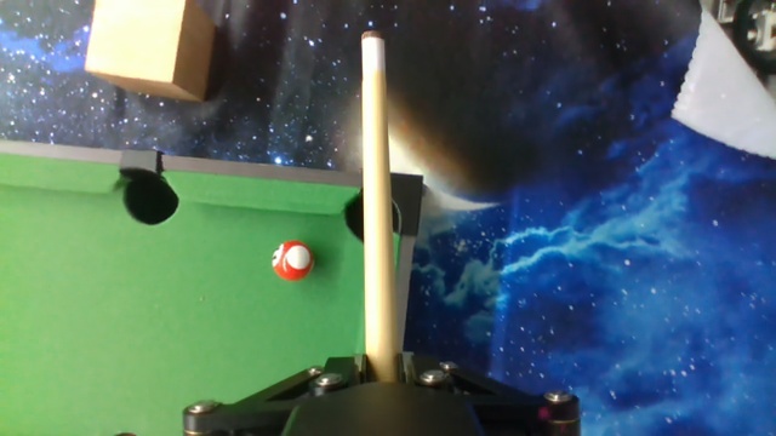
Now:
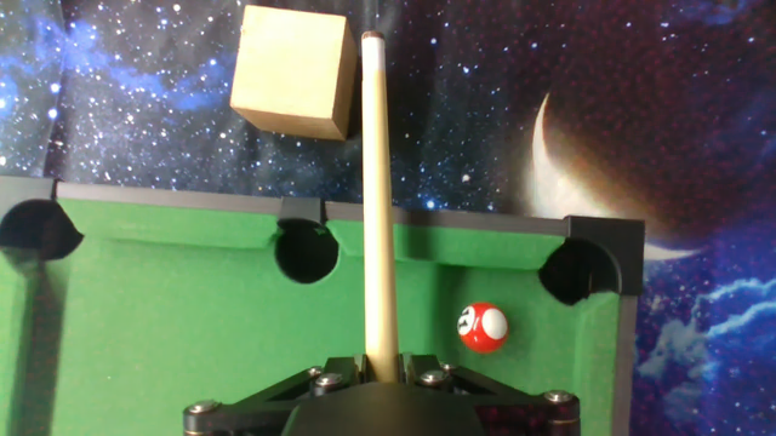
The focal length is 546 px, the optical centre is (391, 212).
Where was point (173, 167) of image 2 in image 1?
[51, 123]
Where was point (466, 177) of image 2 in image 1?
[309, 137]
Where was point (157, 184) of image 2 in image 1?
[37, 138]
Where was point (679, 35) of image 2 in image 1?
[494, 18]
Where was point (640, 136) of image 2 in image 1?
[456, 106]
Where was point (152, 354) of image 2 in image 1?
[20, 280]
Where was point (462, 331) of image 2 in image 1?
[274, 263]
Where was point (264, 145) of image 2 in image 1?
[131, 105]
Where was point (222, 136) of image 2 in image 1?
[94, 95]
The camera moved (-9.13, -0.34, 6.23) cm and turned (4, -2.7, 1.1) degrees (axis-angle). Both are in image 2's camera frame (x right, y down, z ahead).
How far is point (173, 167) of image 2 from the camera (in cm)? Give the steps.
In image 1: (51, 123)
Lens distortion: small
Corrected for the turn = (51, 123) rotated by (-4, 2.7, -1.1) degrees = (87, 170)
Disparity in x = 87 - 173 = -86 px
Pixels from centre = 87 - 391 = -304 px
Depth = (focal length * move right - pixels from centre * move ahead) / disparity = (546 * (-9.13) - (-304) * 6.23) / (-86) = (-4984.98 - (-1893.92)) / (-86) = -3091.06 / (-86) = 35.9 cm
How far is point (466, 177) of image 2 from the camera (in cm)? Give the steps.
In image 1: (309, 137)
Lens distortion: small
Corrected for the turn = (309, 137) rotated by (-4, 2.7, -1.1) degrees = (335, 177)
Disparity in x = 335 - 466 = -131 px
Pixels from centre = 335 - 391 = -56 px
Depth = (focal length * move right - pixels from centre * move ahead) / disparity = (546 * (-9.13) - (-56) * 6.23) / (-131) = (-4984.98 - (-348.88)) / (-131) = -4636.1 / (-131) = 35.4 cm
